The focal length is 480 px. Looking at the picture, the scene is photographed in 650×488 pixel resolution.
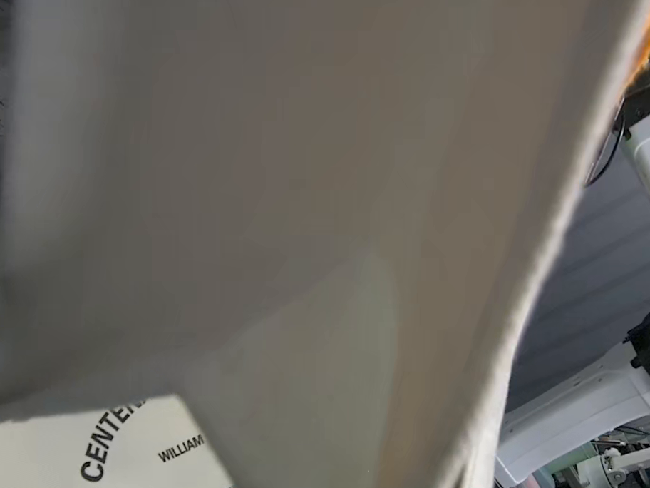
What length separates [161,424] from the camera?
1.111ft

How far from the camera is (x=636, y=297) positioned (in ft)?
2.286

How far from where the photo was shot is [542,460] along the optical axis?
457 mm

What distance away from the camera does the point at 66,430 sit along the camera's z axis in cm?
28.6

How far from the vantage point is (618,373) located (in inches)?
16.29
